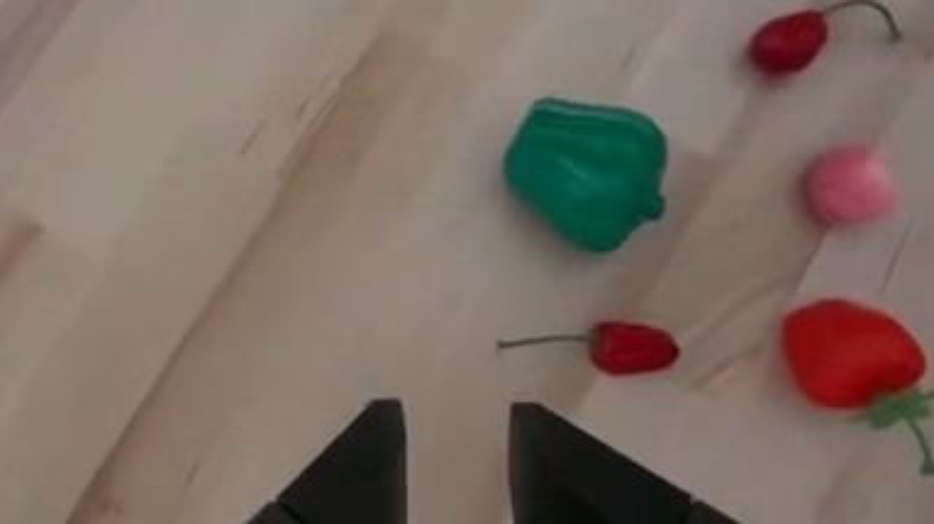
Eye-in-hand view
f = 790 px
Operator: If the strawberry seen at <847, 352> and the small red chili seen at <623, 344> traded places, would the small red chili seen at <623, 344> end up to the left or right of the strawberry seen at <847, 352>?
[A] right
[B] left
Robot: A
Operator: Wedging a spacer between the small red chili seen at <623, 344> and the strawberry seen at <847, 352>, should it be placed just right or left of the strawberry seen at <847, 352> in the image?
[A] left
[B] right
Robot: A
Operator: If the gripper were directly over the green pepper seen at <586, 171> but should be over the cherry seen at <793, 37>, which way should it shift to correct the error, right or left?
[A] left
[B] right
Robot: B
Operator: Suppose the gripper picks items starting from the bottom of the frame and working up. Which of the strawberry seen at <847, 352> or the cherry seen at <793, 37> does it pick first?
[A] the strawberry
[B] the cherry
Robot: A
